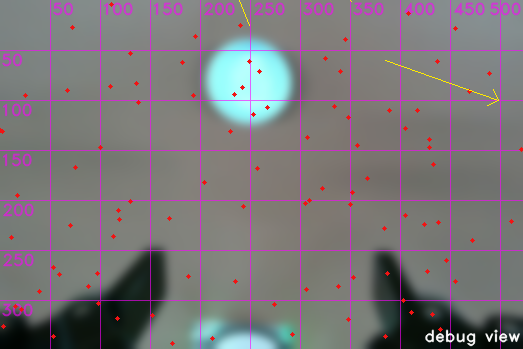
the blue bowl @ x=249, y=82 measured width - 123 millimeters
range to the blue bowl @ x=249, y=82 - 543 millimeters
